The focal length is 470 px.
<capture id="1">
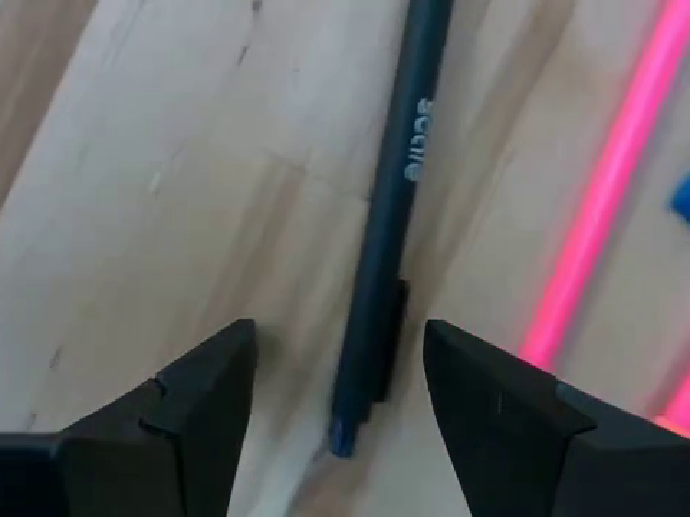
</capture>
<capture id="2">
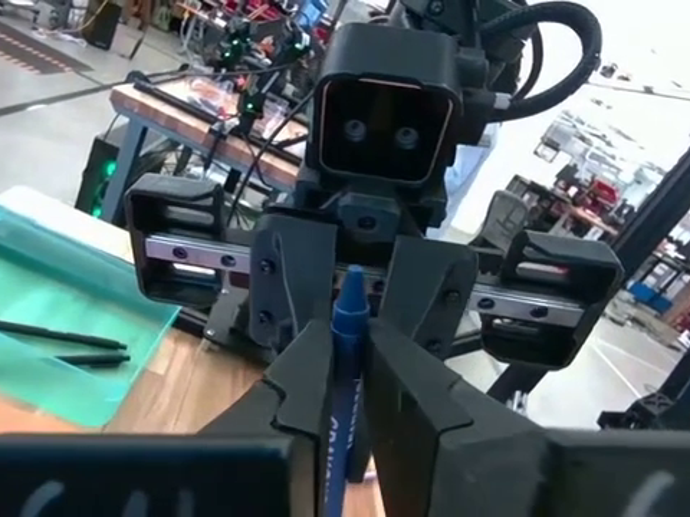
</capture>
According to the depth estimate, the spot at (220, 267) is 9 inches from the camera.
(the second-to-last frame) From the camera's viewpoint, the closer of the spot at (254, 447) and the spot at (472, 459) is the spot at (472, 459).
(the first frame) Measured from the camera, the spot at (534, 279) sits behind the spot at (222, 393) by 2 inches.
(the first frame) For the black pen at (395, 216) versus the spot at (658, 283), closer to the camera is the black pen at (395, 216).
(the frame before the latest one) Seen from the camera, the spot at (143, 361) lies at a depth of 4 inches.
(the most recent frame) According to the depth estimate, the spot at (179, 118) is 59 inches from the camera.
